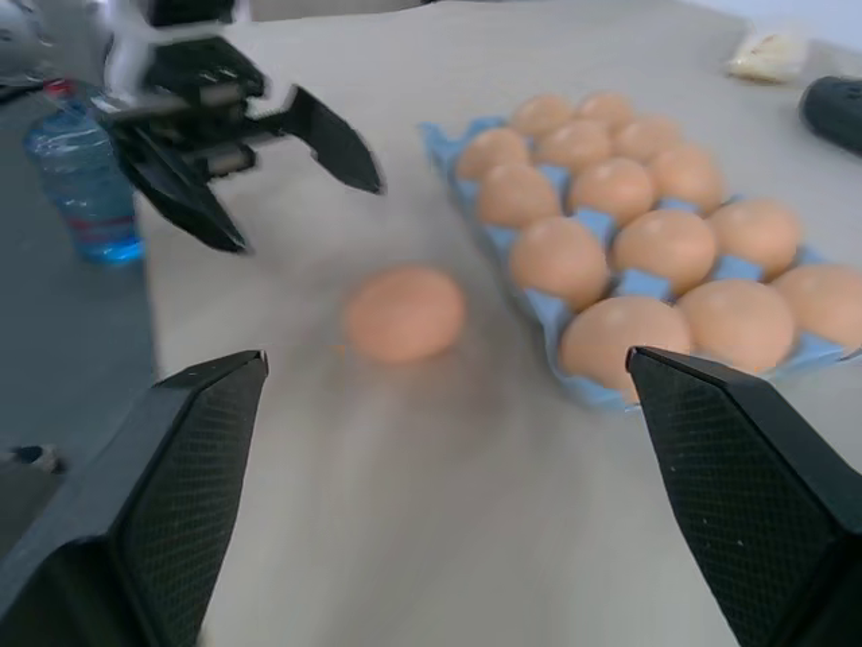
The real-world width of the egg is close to 51 millimeters.
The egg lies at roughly 209 millimeters from the camera.
